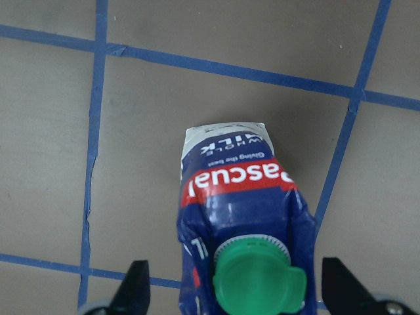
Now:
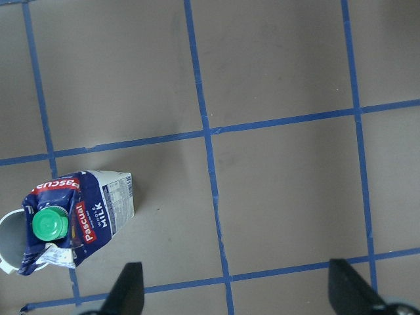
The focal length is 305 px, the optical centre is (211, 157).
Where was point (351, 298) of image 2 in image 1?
on the gripper
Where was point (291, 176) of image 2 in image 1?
hidden
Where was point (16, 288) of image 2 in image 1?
out of view
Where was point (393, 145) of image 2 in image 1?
[388, 165]
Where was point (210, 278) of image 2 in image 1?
[61, 263]
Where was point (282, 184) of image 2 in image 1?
hidden
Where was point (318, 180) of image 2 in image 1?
hidden
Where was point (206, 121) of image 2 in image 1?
[103, 26]
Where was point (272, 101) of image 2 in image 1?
[226, 29]
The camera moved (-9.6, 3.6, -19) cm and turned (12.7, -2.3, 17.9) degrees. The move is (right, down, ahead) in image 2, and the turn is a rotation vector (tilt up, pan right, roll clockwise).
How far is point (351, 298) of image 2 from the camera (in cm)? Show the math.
Match in image 1: it moves with the camera, so can't triangulate
Depth ≈ 12.1 cm
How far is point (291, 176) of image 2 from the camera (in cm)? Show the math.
Match in image 1: hidden, so can't triangulate
Depth ≈ 48.4 cm
